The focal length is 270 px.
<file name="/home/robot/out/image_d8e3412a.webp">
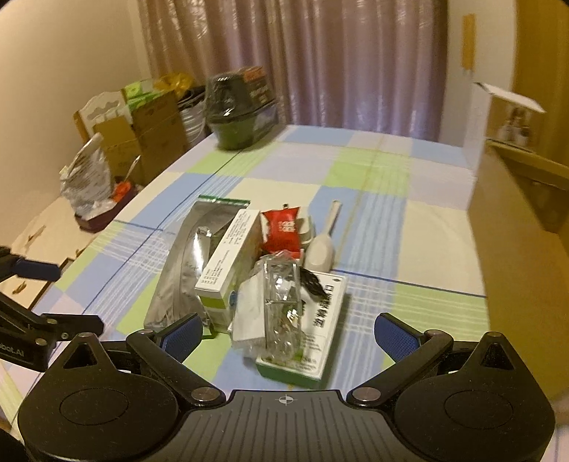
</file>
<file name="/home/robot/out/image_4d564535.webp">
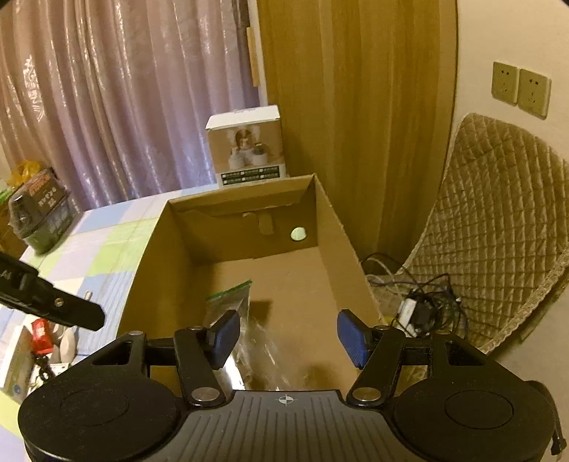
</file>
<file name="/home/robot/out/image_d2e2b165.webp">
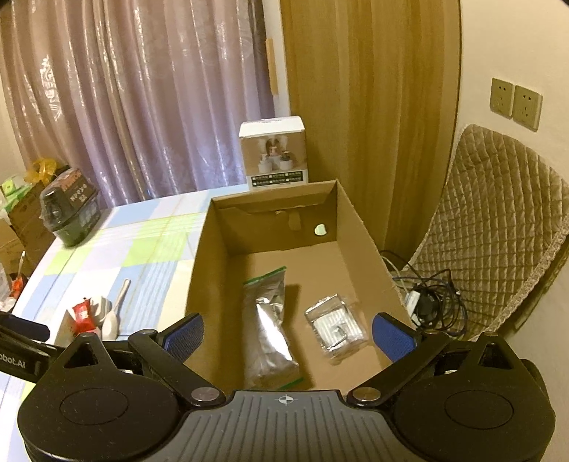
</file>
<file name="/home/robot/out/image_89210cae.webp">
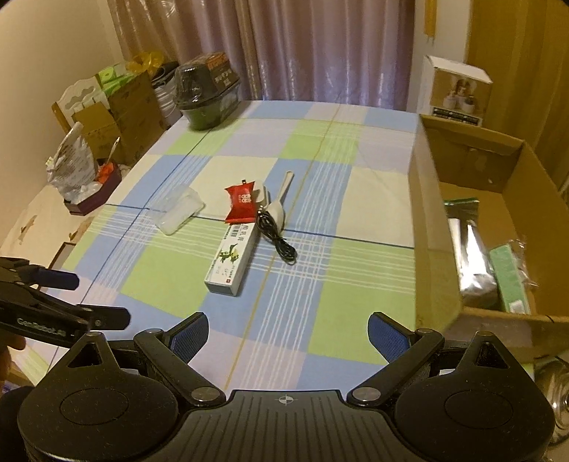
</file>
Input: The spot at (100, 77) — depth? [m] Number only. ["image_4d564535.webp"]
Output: 1.042
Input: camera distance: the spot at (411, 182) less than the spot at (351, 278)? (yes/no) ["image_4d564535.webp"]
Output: no
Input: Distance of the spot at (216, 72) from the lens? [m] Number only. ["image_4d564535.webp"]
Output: 1.189
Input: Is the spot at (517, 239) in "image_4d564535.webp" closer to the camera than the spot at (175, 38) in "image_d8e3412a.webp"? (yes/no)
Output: yes
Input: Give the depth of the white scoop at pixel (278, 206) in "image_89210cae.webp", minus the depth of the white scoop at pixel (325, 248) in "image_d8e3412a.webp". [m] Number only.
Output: 0.097
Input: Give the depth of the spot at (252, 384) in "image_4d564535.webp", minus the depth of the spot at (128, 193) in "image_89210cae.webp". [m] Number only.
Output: -0.255
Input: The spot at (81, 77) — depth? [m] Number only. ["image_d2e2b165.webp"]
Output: 1.065
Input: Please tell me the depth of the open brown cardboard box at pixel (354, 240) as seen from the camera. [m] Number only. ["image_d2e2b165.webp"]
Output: 0.390
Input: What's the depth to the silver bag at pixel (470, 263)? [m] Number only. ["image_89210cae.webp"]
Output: 0.280
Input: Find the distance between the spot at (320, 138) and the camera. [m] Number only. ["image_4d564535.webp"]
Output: 0.633
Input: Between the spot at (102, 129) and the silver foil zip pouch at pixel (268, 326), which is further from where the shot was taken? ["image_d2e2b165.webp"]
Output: spot at (102, 129)
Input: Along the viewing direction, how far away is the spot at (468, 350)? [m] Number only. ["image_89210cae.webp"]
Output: 0.066
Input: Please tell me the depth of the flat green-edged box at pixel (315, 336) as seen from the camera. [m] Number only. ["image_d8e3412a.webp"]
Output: 0.221
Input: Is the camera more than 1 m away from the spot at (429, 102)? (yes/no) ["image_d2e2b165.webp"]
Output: no
